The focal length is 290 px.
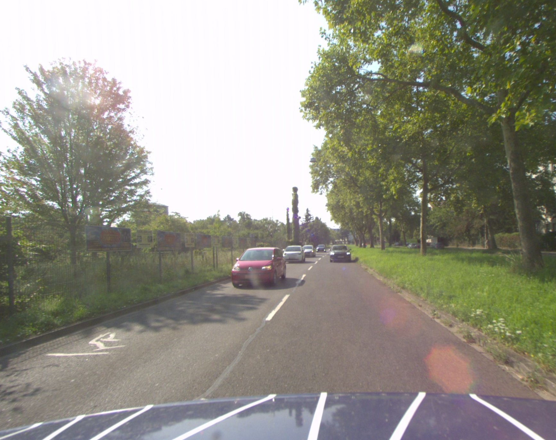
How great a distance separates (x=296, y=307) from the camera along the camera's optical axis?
7633 millimetres

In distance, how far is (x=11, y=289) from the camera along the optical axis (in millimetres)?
6822

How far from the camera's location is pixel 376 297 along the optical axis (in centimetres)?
820

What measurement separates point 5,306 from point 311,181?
30038 mm

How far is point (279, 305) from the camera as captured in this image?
7889 millimetres

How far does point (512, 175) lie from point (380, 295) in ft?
18.3

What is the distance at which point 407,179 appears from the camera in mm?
21945

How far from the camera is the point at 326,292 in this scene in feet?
31.6

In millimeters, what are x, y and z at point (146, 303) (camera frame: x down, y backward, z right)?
(2322, -8502, -3509)

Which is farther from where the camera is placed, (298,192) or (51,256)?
(298,192)

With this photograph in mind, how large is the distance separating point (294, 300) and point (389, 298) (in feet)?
9.25

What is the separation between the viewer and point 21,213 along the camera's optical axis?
22.4 ft

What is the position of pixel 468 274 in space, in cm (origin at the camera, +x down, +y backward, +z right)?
(184, -895, 659)

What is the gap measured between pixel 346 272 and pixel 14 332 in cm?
1316

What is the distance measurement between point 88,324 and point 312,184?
28.7 meters

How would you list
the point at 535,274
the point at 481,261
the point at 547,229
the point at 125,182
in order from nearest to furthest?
the point at 535,274 → the point at 481,261 → the point at 125,182 → the point at 547,229

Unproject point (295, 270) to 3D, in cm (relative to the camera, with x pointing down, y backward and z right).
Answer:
(323, -1848, 126)

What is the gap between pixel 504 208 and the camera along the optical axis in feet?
130

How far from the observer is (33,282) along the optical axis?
808 cm

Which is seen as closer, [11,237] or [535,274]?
[11,237]

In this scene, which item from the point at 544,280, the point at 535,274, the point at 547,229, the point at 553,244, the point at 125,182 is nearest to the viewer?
the point at 544,280

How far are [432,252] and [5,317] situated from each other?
24497 mm
